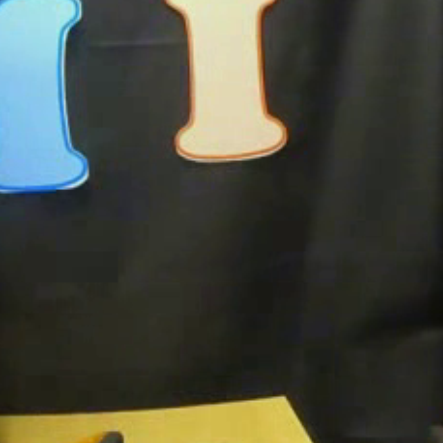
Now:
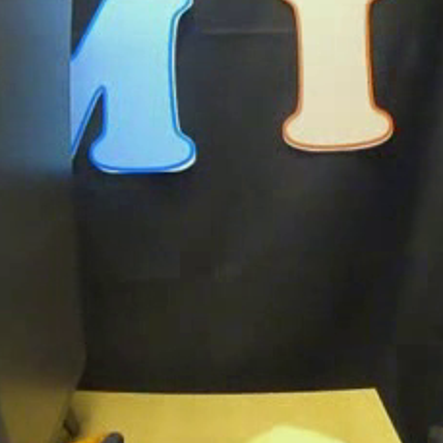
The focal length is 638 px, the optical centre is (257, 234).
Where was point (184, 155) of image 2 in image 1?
[77, 172]
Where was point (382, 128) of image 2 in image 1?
[275, 137]
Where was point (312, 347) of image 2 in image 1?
[218, 358]
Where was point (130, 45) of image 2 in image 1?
[19, 60]
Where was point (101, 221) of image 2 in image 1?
out of view
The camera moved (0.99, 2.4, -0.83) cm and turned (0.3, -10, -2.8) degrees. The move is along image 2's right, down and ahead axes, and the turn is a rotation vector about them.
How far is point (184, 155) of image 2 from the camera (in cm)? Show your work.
In image 1: (77, 172)
Lens distortion: too large to triangulate
Depth by eye ≈ 82.1 cm
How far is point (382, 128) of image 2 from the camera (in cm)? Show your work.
In image 1: (275, 137)
Lens distortion: too large to triangulate
Depth by eye ≈ 84.8 cm
